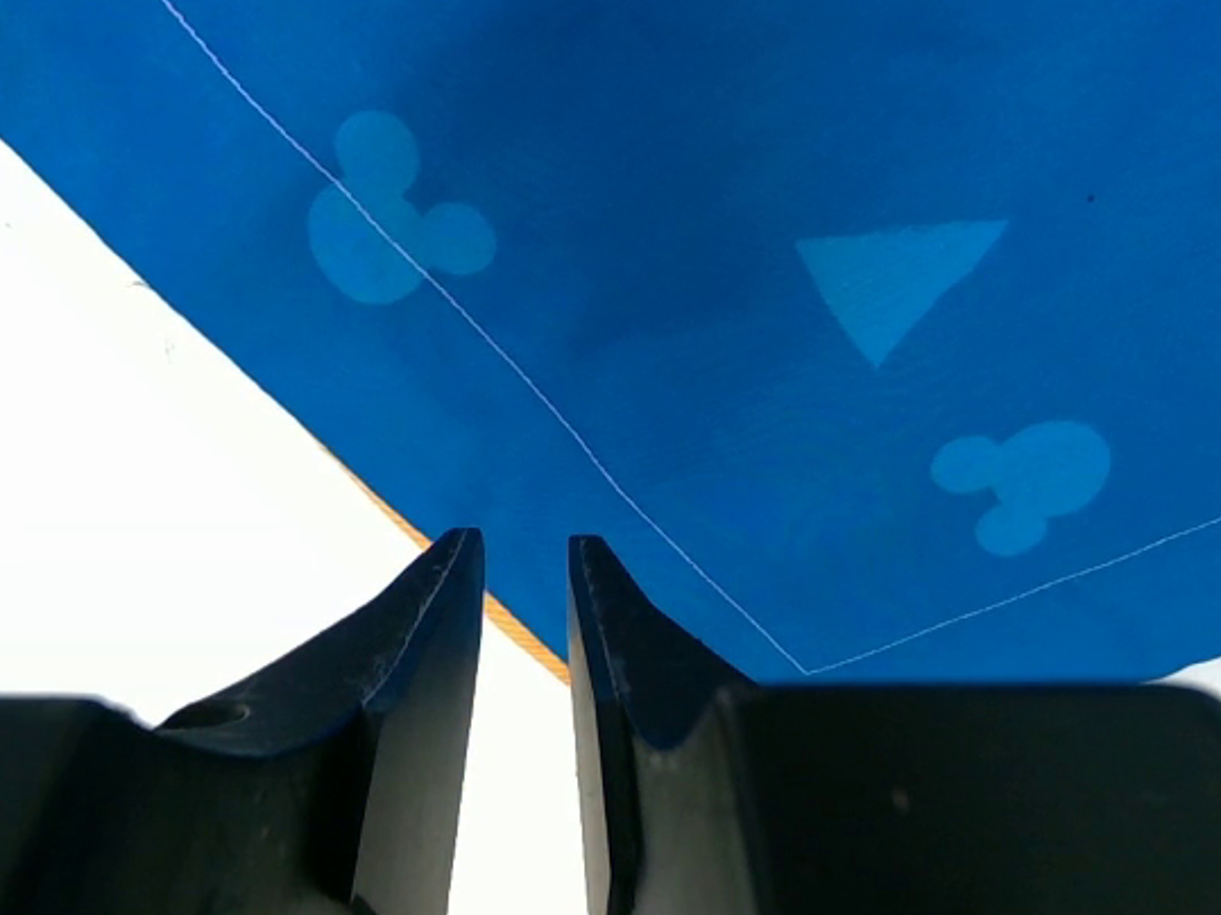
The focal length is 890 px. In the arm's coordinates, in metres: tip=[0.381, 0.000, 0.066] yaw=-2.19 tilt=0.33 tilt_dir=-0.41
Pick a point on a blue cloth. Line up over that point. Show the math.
Blue cloth: at (866, 211)
Going straight down, the gripper lands at: (547, 420)
Offset right in the picture ≈ 0.057 m
Offset up in the picture ≈ 0.046 m
Picture right, in the arm's axes = (cos(yaw), sin(yaw)) = (cos(-2.19), sin(-2.19)) = (-0.580, -0.814)
Picture up, in the arm's axes = (-sin(yaw), cos(yaw)) = (0.814, -0.580)
Move = offset right × picture right + offset up × picture up = 0.057 × (-0.580, -0.814) + 0.046 × (0.814, -0.580) = (0.004, -0.073) m
New position = tip + move = (0.381, 0.000) + (0.004, -0.073) = (0.385, -0.073) m
Length of the move = √(0.004² + (-0.073)²) = 0.073 m
Lined up before moving (within 0.02 m)? 0.073 ≥ 0.02, so no
